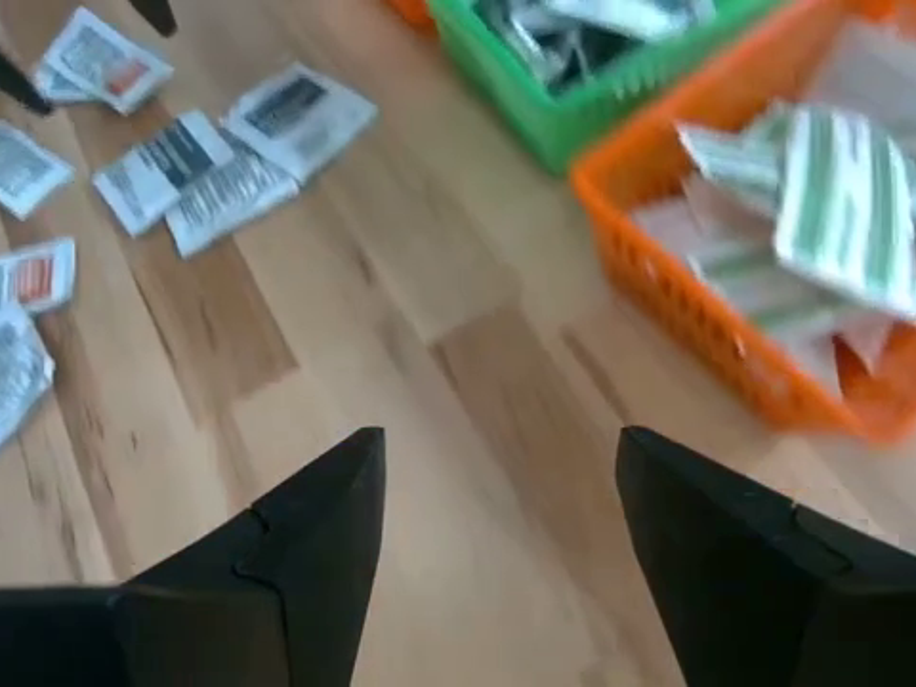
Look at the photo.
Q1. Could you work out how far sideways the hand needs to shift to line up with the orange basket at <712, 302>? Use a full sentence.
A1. The lateral move that lines the hand up with the orange basket at <712, 302> is 2.4 inches right.

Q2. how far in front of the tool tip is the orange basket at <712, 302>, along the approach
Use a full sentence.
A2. Counting only the direction the gripper points, the orange basket at <712, 302> is ahead of the jaw tips by 2.6 inches.

